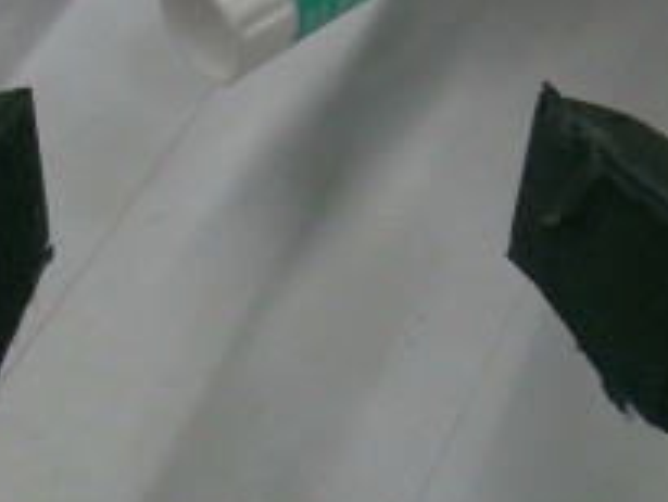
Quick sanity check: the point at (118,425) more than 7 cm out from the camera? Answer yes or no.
Yes.

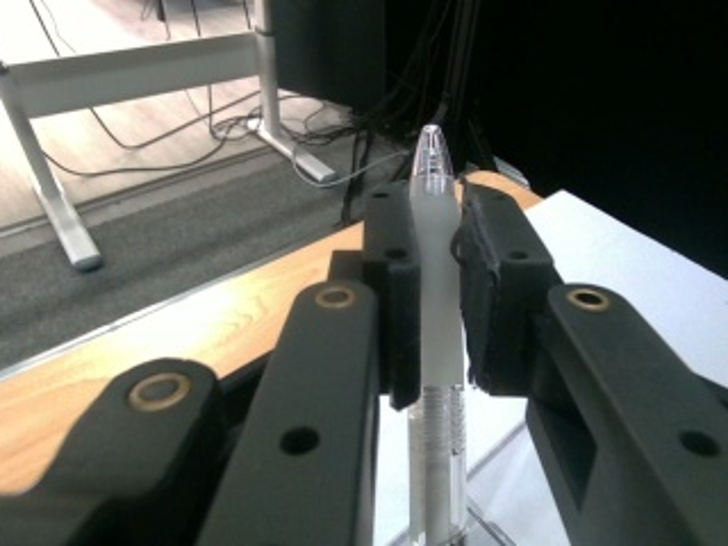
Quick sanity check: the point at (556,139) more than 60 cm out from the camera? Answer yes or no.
Yes.

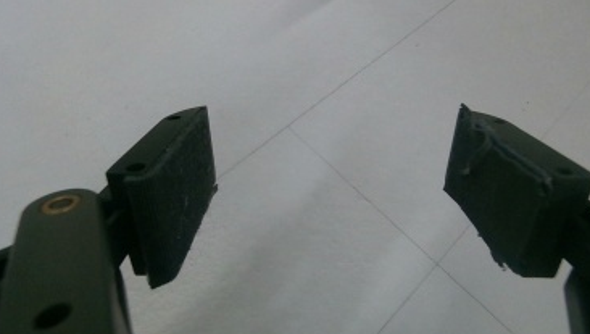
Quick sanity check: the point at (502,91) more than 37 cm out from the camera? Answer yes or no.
No.

